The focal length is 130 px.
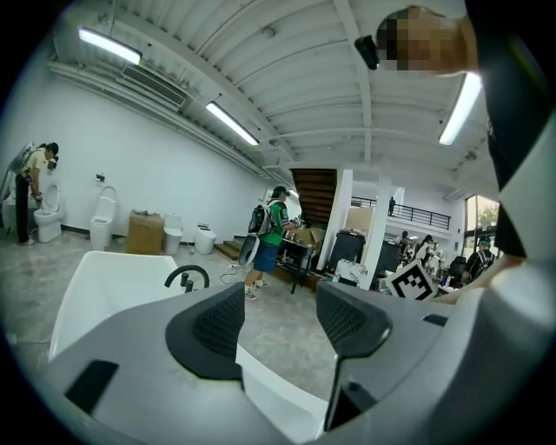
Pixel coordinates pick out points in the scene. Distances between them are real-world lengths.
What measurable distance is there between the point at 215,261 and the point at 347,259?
108.38 inches

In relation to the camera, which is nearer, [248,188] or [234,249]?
[234,249]

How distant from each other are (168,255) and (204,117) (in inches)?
117.25

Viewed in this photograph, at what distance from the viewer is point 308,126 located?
2.022 meters

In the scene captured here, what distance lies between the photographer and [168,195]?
2.326m

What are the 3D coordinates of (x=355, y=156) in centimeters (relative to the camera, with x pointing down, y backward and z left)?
(-131.6, -234.6, -154.2)

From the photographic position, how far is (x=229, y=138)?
9.664ft

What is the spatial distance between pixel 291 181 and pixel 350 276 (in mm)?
3779

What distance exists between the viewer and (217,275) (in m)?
2.048

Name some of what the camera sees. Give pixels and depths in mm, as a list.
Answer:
- faucet (187, 276): 704 mm

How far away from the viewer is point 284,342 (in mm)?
1038

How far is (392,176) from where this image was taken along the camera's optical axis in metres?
2.025

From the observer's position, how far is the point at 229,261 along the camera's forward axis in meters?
2.822

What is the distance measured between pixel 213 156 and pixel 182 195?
1.268 meters

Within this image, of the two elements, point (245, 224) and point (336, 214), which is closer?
point (336, 214)

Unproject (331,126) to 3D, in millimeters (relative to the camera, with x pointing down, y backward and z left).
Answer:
(-1589, -1857, -847)

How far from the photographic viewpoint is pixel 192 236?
2.952 meters

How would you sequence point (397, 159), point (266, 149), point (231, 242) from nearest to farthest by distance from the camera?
point (397, 159) < point (266, 149) < point (231, 242)
